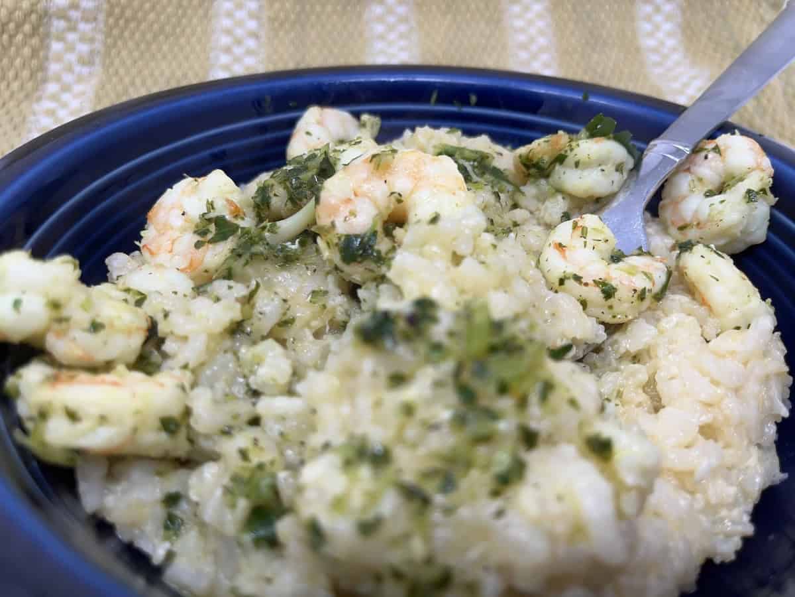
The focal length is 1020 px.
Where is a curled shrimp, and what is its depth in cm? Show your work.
Pixel: (102, 411)
Edges: (17, 403), (186, 418)
Span in the image = √((186 - 17)² + (418 - 403)²) = 170 px
True span ≈ 4.0 cm
Distance = focal length × true span / span in the image = 1020 × 4.0 / 170 = 24.0 cm
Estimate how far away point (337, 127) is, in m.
0.350
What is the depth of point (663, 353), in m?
0.293
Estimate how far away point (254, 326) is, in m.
0.281
